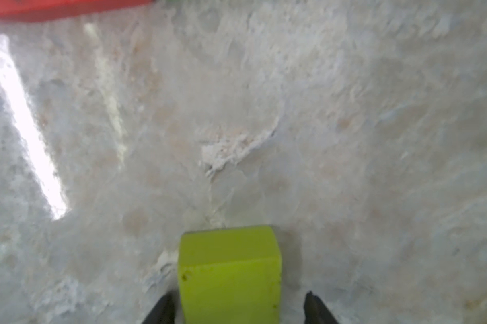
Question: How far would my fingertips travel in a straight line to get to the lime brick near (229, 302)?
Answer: 0.7 inches

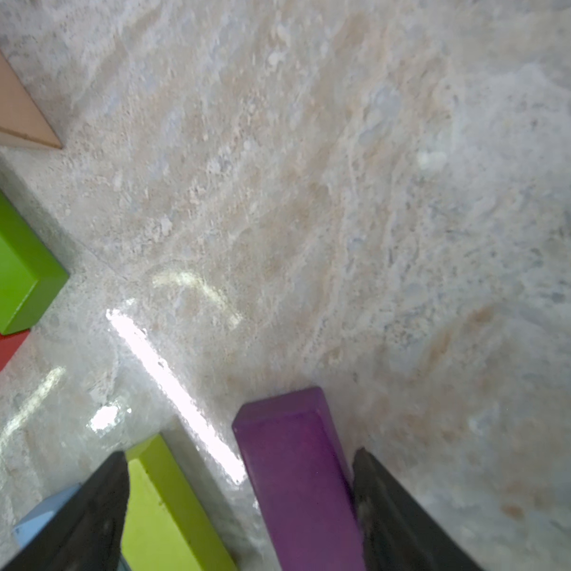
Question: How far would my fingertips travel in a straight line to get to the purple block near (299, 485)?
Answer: 0.6 inches

